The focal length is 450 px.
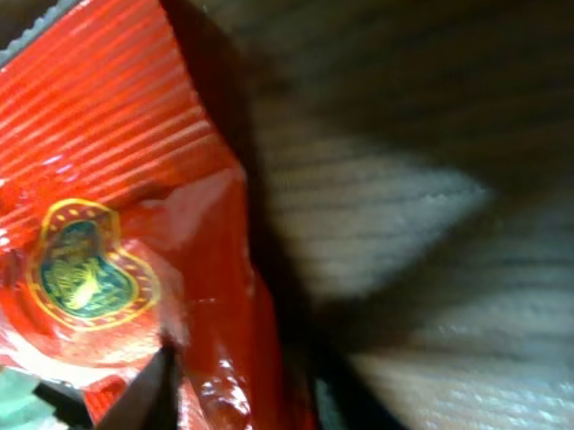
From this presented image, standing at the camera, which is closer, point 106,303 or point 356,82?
point 356,82

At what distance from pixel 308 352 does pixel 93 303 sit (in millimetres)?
49

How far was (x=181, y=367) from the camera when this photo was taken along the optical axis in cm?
8.3

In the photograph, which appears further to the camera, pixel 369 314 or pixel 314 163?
pixel 369 314

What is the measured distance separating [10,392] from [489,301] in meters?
1.177

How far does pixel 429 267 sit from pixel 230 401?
0.141 feet

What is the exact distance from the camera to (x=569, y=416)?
0.254ft

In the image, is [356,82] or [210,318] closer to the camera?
[356,82]

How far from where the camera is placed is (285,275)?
0.284 feet

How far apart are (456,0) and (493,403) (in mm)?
73

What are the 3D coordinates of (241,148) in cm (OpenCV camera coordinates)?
(-0.7, -1.0, 6.6)

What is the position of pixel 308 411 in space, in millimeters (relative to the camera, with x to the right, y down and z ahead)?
(4, 42, 95)

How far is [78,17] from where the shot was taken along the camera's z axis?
6.0 cm

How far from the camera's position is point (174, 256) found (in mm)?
75

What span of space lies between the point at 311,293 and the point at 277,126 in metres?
0.038

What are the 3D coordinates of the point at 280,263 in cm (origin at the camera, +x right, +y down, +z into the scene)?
(-0.2, 0.9, 8.5)

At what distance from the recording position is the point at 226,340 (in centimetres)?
7.8

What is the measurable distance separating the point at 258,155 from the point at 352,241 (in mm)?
20

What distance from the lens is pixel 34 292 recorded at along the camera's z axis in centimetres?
9.5

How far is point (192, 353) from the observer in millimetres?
80

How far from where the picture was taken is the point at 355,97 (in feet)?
0.173
